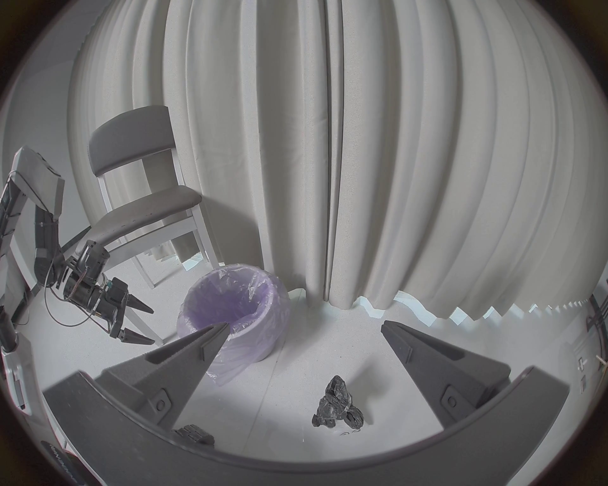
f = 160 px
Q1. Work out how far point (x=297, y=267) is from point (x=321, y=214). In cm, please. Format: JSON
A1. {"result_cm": 26.1}

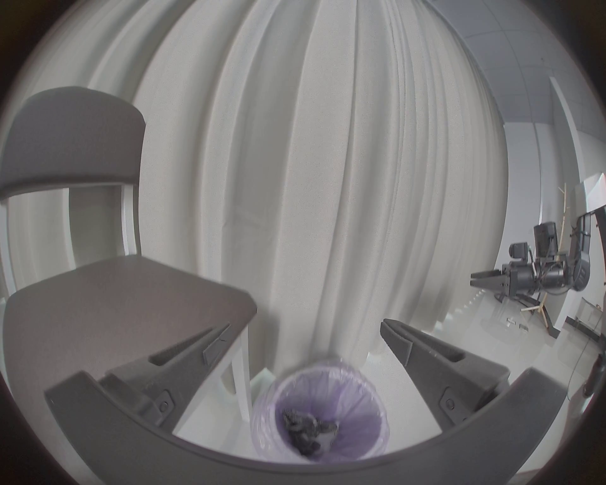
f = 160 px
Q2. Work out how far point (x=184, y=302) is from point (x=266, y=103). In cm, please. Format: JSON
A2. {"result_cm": 39.0}

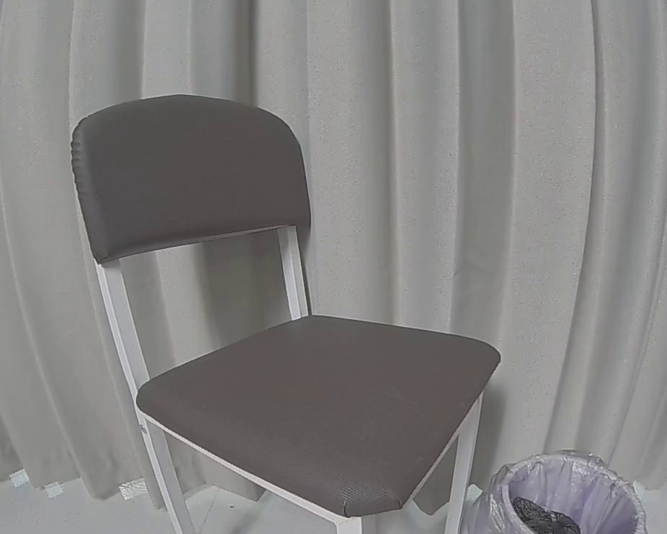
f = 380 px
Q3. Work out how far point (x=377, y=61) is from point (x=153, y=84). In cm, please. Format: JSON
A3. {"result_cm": 38.7}

